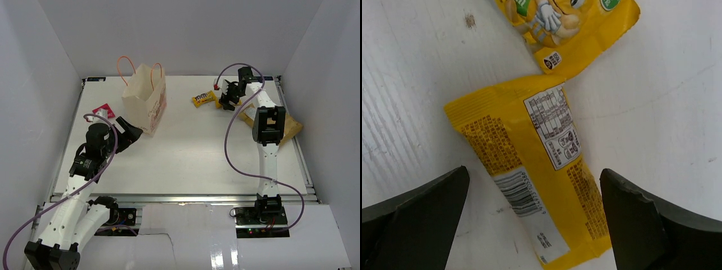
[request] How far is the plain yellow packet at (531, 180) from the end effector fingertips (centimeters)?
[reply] Around 1.3 centimeters, I'd say.
